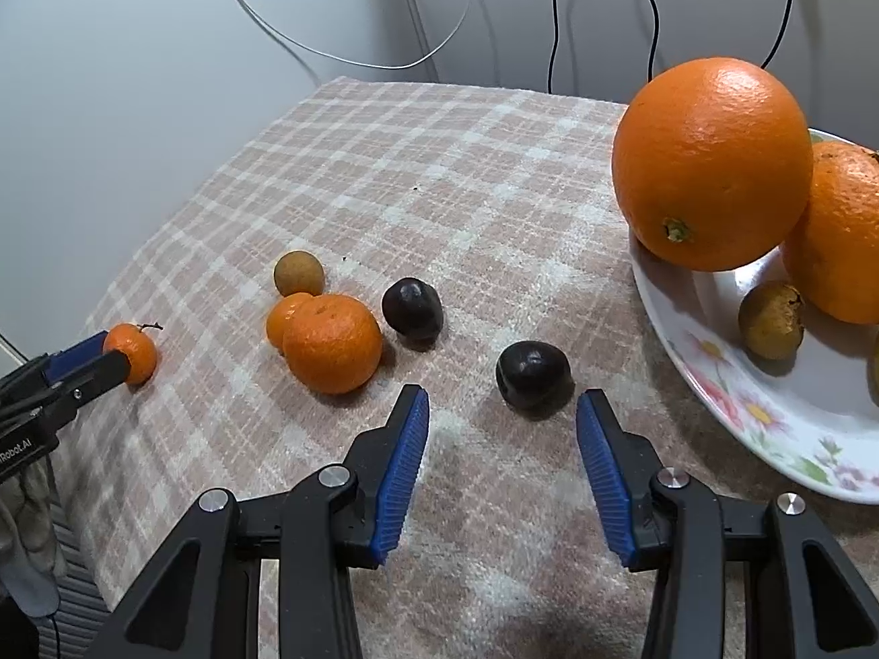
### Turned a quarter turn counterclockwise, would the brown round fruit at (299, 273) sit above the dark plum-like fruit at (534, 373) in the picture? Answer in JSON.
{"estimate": "no"}

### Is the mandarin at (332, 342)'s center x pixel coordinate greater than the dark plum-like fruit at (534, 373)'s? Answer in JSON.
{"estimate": "no"}

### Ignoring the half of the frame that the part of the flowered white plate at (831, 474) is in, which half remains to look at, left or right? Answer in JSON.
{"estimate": "left"}

